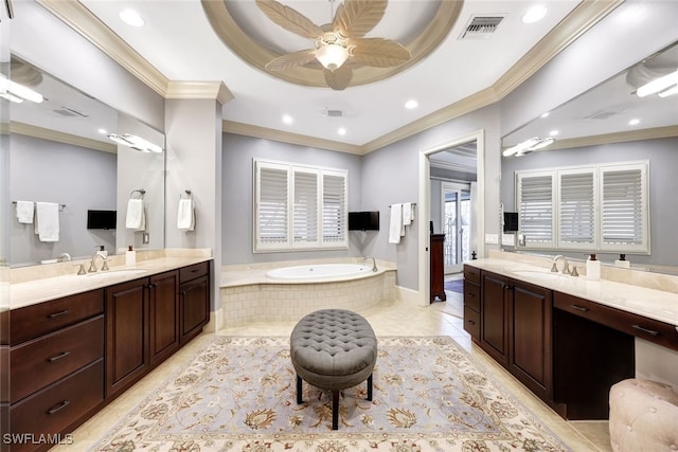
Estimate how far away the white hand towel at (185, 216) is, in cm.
277.9
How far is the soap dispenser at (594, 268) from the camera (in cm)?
180.4
